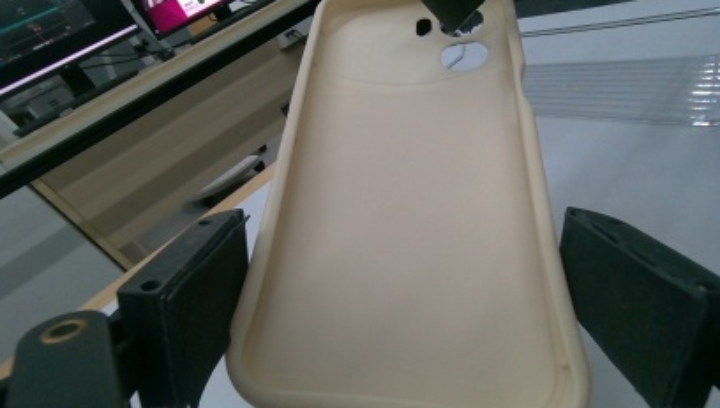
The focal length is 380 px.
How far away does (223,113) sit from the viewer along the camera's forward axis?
1.413 metres

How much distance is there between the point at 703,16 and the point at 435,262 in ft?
1.371

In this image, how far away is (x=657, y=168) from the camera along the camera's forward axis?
9.09 inches

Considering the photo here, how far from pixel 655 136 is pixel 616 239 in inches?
9.20

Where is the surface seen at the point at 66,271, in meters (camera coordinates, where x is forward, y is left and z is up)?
(1.219, 0.939, -0.214)

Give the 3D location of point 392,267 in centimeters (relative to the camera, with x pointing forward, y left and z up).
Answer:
(9.6, -0.8, -1.6)

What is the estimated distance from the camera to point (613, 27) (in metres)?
0.401

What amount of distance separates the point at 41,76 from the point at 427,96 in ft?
5.782

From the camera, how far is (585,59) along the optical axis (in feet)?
1.226

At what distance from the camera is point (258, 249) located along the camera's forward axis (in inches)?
3.71

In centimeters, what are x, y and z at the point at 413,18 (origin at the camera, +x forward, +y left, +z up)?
(16.7, -2.4, 8.1)

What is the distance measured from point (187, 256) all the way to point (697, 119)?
31.5 cm

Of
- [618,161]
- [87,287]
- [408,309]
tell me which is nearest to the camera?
[408,309]

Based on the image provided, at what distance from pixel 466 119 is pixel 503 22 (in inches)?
2.04

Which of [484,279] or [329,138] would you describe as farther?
[329,138]

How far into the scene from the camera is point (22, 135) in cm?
124.3

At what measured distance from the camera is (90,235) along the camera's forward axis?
1256 mm

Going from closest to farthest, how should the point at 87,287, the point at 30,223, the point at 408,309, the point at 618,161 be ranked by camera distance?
the point at 408,309 → the point at 618,161 → the point at 30,223 → the point at 87,287

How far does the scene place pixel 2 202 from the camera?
3.575ft

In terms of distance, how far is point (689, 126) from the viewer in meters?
0.247

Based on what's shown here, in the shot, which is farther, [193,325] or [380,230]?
[380,230]

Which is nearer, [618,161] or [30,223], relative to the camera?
[618,161]

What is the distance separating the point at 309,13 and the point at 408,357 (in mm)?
1261
